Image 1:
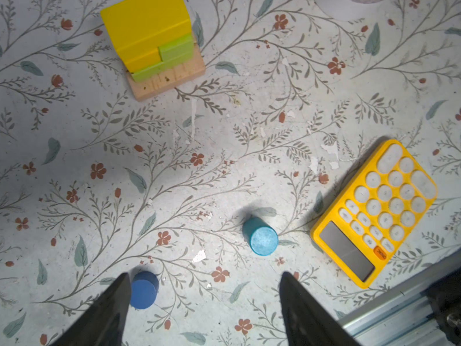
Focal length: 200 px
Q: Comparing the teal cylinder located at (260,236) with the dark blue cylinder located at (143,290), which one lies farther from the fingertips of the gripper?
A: The dark blue cylinder
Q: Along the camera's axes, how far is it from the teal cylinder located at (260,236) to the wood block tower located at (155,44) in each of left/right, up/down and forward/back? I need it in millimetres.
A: 92 millimeters left; 152 millimeters up; 36 millimeters back
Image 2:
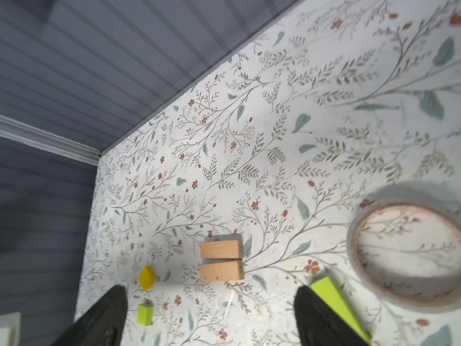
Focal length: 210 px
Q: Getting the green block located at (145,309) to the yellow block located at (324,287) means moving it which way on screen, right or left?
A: Right
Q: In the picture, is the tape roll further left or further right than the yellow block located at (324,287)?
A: Right
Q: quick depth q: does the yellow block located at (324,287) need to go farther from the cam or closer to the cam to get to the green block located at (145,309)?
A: Farther
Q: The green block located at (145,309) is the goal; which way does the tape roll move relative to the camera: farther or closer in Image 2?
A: Farther
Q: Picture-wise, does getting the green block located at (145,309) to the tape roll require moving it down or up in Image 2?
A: Up
